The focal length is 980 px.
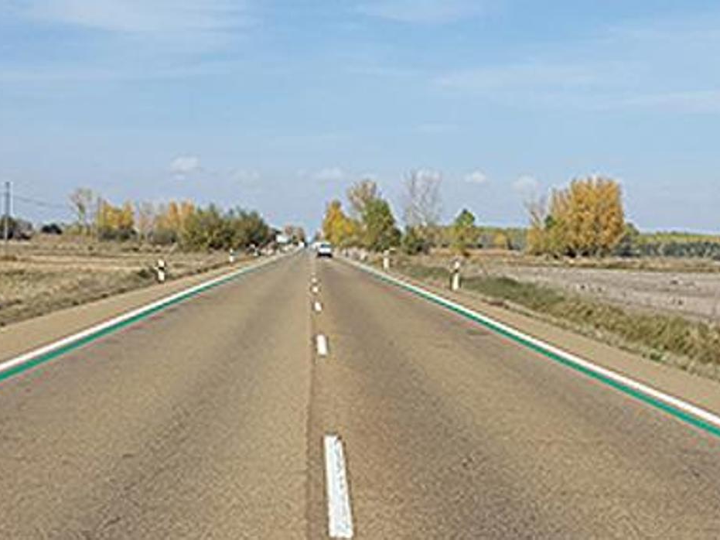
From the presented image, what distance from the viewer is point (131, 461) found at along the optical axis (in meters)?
7.49

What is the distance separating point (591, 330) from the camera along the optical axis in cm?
2159

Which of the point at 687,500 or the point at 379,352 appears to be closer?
the point at 687,500

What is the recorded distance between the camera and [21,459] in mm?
7457

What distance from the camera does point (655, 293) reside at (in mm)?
43924

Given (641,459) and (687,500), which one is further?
(641,459)

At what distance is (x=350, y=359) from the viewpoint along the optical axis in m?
14.7

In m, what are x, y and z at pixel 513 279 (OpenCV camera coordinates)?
(6.41, 0.40, 40.91)

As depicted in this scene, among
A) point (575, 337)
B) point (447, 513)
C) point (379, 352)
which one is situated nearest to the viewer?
point (447, 513)

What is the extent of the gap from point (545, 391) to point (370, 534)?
643 cm

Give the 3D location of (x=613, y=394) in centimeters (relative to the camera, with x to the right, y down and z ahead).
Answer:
(302, 149, 1172)

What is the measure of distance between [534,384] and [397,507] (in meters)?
6.33

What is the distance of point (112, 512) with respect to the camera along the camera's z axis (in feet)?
19.8

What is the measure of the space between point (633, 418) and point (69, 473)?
576cm

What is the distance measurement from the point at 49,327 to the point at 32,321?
1.78 meters

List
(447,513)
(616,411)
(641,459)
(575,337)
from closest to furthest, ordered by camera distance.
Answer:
1. (447,513)
2. (641,459)
3. (616,411)
4. (575,337)

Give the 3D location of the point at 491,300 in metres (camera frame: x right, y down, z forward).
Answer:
(4.27, 0.99, 31.91)

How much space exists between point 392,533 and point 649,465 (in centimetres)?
298

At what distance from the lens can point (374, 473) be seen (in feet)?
23.9

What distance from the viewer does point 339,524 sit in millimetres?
5874

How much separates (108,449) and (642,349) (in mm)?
12126

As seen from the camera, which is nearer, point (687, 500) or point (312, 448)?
point (687, 500)

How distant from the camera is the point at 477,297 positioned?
111ft
